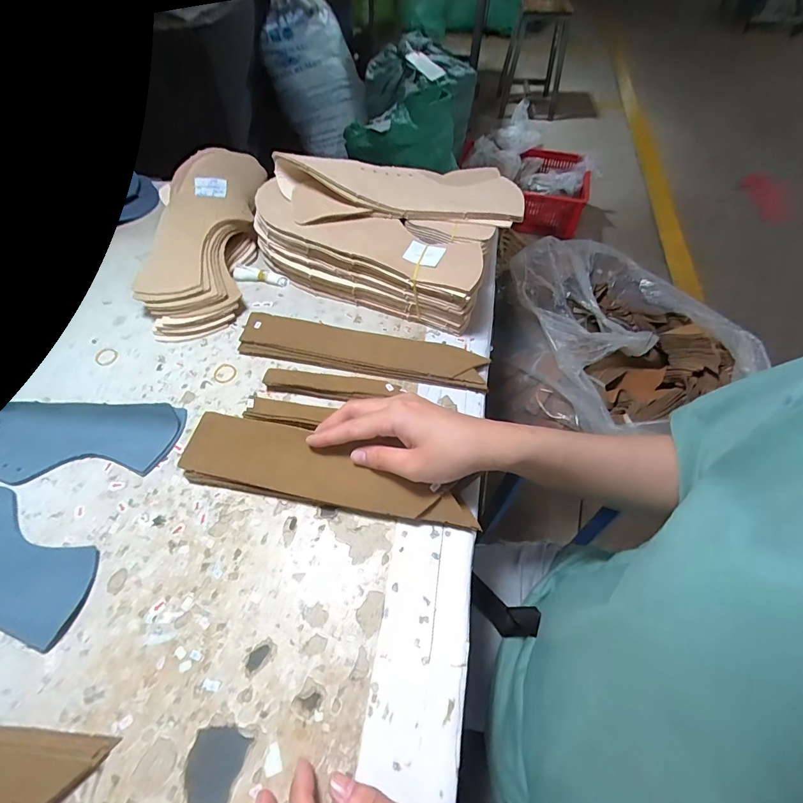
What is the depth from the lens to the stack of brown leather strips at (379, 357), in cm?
42.0
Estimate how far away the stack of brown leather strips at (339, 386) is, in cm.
39.8
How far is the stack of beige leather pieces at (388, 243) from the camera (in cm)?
47.1
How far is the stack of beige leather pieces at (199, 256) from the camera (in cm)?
48.5
